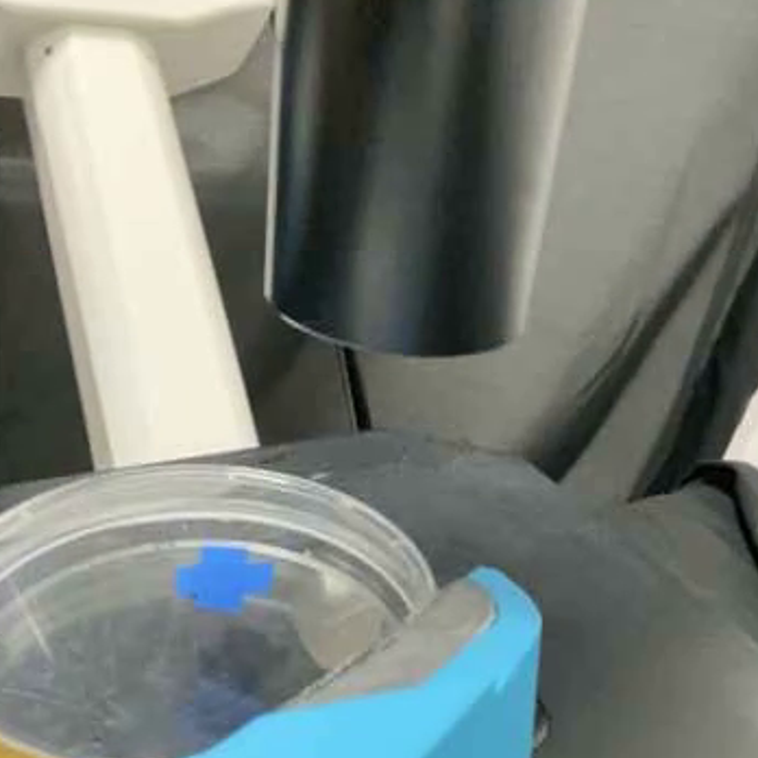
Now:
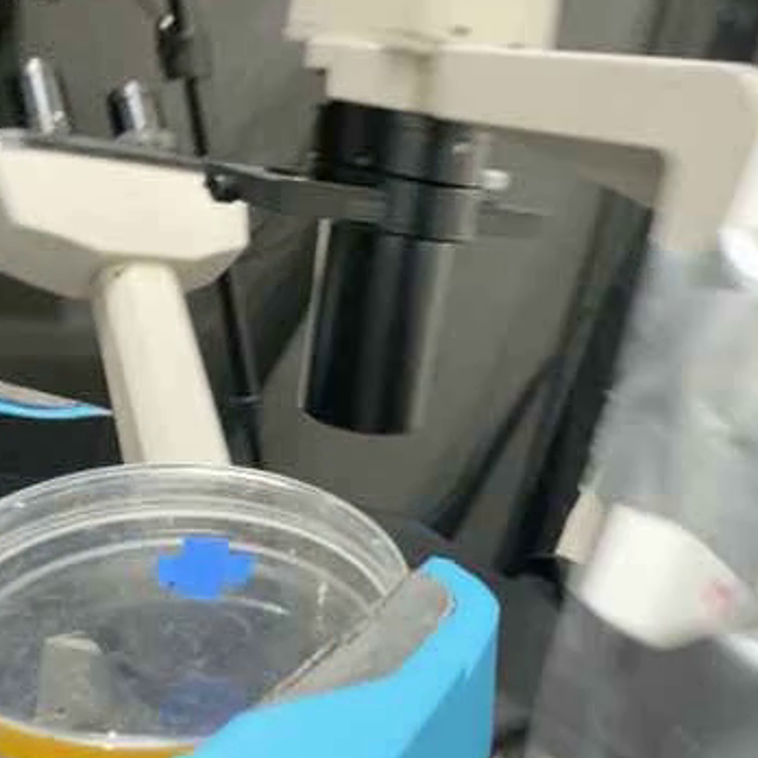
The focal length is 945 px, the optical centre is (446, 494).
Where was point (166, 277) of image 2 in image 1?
[133, 56]
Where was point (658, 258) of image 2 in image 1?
out of view
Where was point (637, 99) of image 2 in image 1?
out of view
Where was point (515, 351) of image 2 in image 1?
[694, 186]
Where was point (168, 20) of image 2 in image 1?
out of view
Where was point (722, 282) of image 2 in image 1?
out of view
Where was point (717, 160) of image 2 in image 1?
out of view
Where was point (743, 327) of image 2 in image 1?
out of view
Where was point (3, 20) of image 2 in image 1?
out of view
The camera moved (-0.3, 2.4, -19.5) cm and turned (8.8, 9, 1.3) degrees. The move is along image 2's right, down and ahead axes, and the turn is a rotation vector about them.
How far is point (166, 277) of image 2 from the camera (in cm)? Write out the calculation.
Match in image 1: (133, 56)
Lens distortion: small
Without the rotation = (133, 56) rotated by (-8.8, -9, -1.3) degrees = (-27, 208)
Parallax in x = -27 - 166 = -193 px
Pixels from centre = -27 - 446 = -473 px
Depth = (focal length * move right - pixels from centre * move ahead) / parallax = (945 * (-0.3) - (-473) * (-19.5)) / (-193) = (-283.5 - 9223.5) / (-193) = -9507 / (-193) = 49.3 cm
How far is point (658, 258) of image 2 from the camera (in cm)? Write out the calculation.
Match in image 1: out of view, so can't triangulate
Estimated depth ~ 21.9 cm
